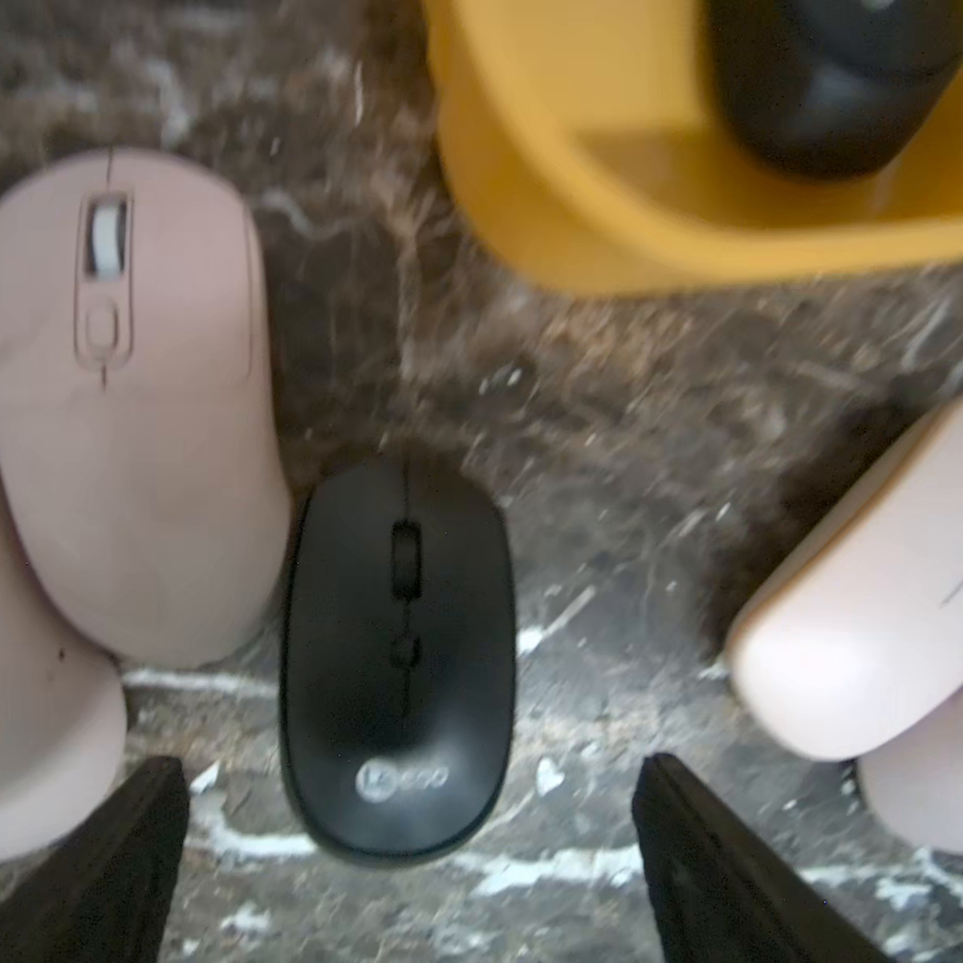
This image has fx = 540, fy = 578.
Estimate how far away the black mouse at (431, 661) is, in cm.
12.5
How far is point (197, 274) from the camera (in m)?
0.11
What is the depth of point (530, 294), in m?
0.15
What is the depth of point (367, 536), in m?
0.13
